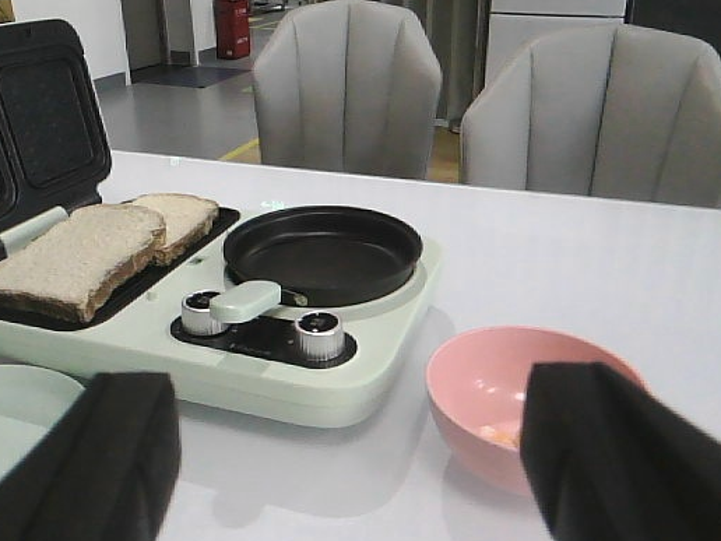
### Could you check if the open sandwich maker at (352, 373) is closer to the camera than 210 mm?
no

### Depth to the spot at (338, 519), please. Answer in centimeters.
Around 40.8 cm.

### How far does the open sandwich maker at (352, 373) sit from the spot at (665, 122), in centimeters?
101.7 cm

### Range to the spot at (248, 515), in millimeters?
Around 410 mm.

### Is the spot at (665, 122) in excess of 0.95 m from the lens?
yes

